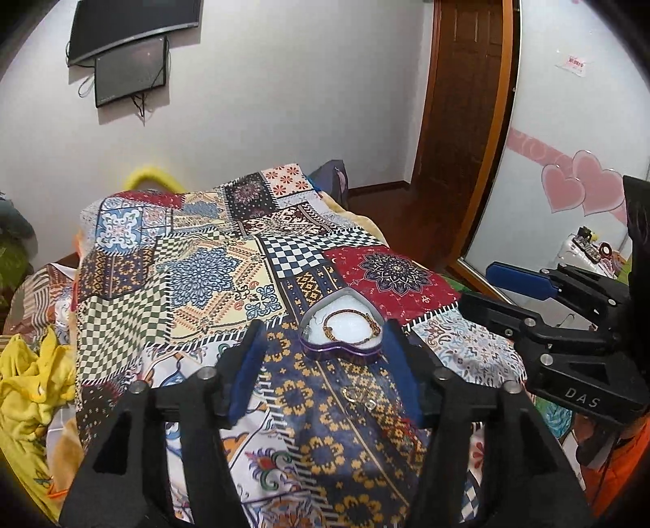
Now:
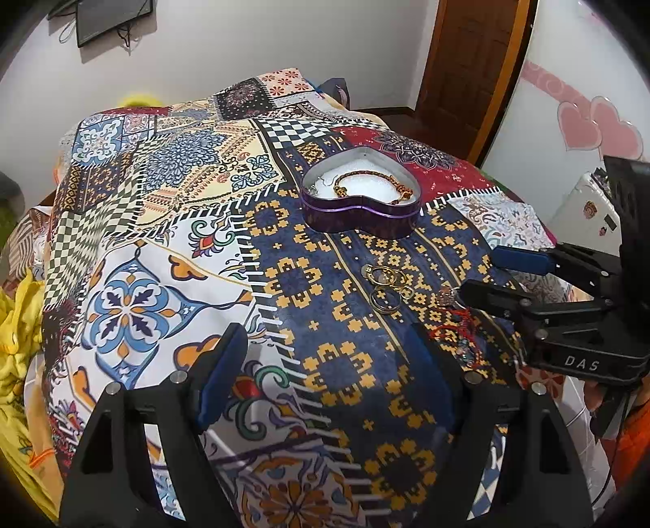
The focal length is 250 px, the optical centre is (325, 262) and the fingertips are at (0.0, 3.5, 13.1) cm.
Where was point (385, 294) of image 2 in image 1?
[355, 406]
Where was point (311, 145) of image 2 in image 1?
[308, 276]
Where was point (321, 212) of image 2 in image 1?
[313, 350]
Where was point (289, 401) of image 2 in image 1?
[292, 470]
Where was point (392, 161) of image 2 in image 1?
[368, 301]
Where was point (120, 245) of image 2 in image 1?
[163, 357]
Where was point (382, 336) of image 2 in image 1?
[351, 434]
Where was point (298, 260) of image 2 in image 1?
[297, 382]
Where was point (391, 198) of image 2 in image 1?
[364, 335]
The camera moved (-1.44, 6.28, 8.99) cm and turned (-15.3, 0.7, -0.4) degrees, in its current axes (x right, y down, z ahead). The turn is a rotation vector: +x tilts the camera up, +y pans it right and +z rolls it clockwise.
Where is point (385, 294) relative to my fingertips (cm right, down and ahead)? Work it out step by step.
Match in image 1: (355, 406)
Lens distortion: too large to triangulate
Depth ≈ 17.0 cm
Right of the camera ≈ 4.2 cm
Down from the camera ≈ 2.3 cm
From the fingertips = (right, down, depth) - fingertips = (4.2, 2.3, 17.0) - (0.0, 3.5, 13.1) = (4.2, -1.2, 3.9) cm
Between the fingers? no
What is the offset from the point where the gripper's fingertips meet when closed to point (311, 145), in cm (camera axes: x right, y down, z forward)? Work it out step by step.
Match in image 1: (308, 276)
Lens distortion: too large to triangulate
Depth ≈ 28.2 cm
Right of the camera ≈ -1.7 cm
Down from the camera ≈ -14.2 cm
From the fingertips = (right, down, depth) - fingertips = (-1.7, -14.2, 28.2) - (0.0, 3.5, 13.1) = (-1.7, -17.7, 15.1) cm
Between the fingers? no
